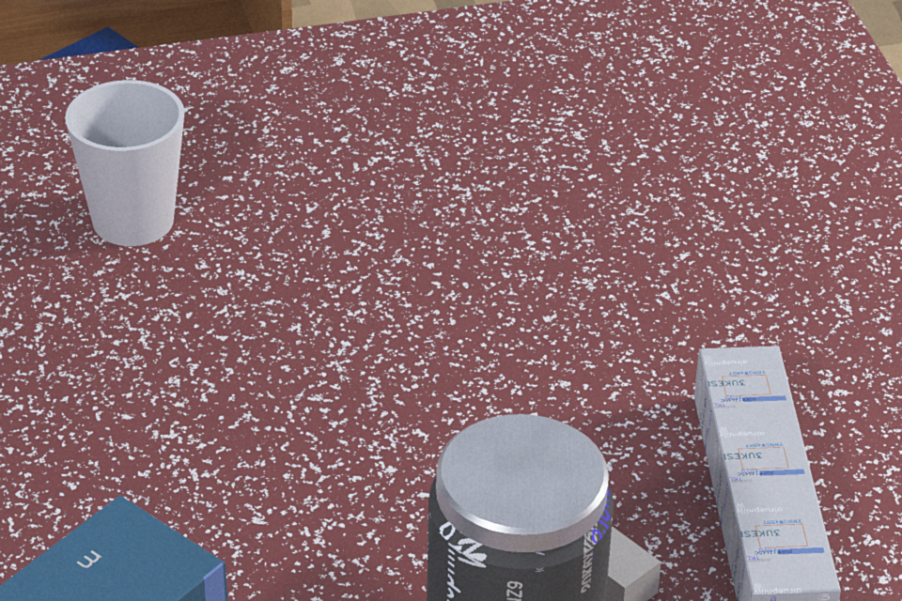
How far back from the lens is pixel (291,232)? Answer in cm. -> 154 cm
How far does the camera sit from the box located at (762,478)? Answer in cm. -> 133 cm
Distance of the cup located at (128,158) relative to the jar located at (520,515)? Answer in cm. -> 42 cm
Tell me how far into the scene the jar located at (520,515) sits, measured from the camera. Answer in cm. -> 115 cm
